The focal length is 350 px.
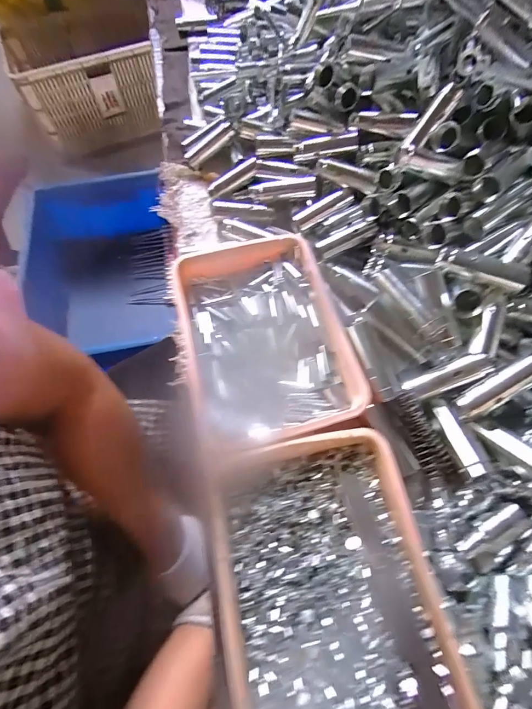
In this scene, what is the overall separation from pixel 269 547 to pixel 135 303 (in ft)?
2.009

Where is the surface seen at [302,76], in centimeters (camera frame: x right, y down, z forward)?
(4.1, -32.0, 39.2)

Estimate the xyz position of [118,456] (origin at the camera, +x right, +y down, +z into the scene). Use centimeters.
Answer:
(-15.5, 10.6, 37.4)

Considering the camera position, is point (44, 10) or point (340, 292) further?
point (44, 10)

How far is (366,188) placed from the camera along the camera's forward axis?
0.376 metres

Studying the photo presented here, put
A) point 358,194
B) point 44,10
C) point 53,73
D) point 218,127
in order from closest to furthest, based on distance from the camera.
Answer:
point 358,194, point 218,127, point 53,73, point 44,10

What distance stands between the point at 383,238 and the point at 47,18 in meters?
1.721

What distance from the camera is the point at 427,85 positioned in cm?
34.0

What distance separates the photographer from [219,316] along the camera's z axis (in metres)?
0.353

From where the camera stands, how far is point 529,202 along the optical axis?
32.9 centimetres

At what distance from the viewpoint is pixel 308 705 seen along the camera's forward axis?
22.7 centimetres

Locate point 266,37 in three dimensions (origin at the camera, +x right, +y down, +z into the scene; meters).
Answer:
(0.001, -0.414, 0.444)

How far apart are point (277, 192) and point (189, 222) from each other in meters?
0.110

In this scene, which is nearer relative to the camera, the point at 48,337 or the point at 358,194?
the point at 48,337

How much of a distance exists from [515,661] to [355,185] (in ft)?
1.359

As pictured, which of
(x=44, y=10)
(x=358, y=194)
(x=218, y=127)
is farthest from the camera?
(x=44, y=10)

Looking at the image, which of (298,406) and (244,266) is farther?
(244,266)

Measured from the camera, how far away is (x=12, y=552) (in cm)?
20.1

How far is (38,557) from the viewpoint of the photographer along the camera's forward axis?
21.5 centimetres

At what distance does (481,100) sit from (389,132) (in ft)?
0.278

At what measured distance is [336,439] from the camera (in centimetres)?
27.6

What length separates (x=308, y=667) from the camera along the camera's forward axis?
23.6 cm

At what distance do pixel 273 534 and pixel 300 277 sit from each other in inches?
9.15
